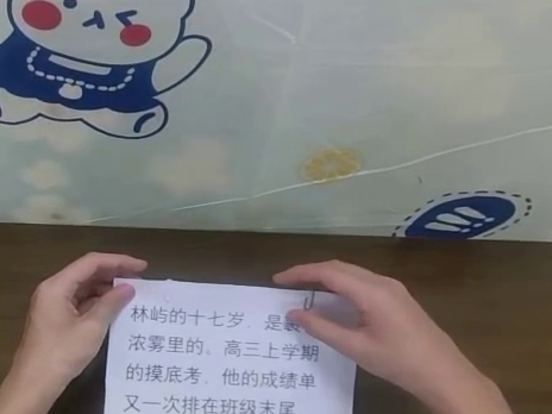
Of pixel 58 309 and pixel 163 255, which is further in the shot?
pixel 163 255

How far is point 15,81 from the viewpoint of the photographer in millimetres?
442

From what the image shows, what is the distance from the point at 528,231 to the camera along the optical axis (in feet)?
2.419

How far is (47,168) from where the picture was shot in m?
0.543

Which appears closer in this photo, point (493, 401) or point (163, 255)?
point (493, 401)

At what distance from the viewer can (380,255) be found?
0.734m

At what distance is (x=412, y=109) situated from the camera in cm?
53.6

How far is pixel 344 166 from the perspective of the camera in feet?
1.932

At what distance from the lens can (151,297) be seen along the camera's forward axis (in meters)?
0.462

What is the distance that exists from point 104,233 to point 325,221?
26.8cm

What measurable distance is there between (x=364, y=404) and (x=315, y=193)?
0.238 metres

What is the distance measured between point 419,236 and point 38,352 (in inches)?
19.81

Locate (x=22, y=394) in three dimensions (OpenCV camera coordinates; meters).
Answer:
(-0.169, 0.141, 0.353)

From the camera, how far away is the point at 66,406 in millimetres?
506

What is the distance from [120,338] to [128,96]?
0.231 meters

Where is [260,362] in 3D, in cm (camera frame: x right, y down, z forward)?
(-1.4, 14.6, 48.3)

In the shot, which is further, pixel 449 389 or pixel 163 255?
pixel 163 255

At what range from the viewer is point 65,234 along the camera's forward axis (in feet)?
2.139

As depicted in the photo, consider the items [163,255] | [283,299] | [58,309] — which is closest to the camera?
[58,309]

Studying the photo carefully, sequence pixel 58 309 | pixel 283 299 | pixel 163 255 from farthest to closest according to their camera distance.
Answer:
pixel 163 255
pixel 283 299
pixel 58 309

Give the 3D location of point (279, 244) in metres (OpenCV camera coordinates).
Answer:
(0.003, 0.051, 0.712)

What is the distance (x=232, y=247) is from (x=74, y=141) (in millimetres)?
261

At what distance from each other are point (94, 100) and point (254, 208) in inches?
9.49
